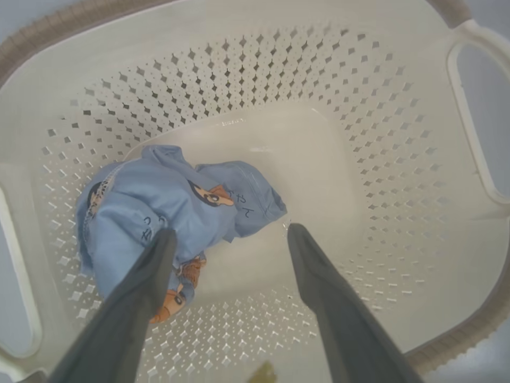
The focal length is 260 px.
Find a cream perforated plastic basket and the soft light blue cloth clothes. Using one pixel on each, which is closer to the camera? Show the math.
Cream perforated plastic basket: pixel (377, 160), depth ≈ 24.3 cm
Soft light blue cloth clothes: pixel (155, 202), depth ≈ 17.6 cm
Compare the depths: 17.6 < 24.3
Closer to the camera: soft light blue cloth clothes
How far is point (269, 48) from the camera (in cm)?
19.8
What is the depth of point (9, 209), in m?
0.152
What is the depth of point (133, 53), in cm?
16.7
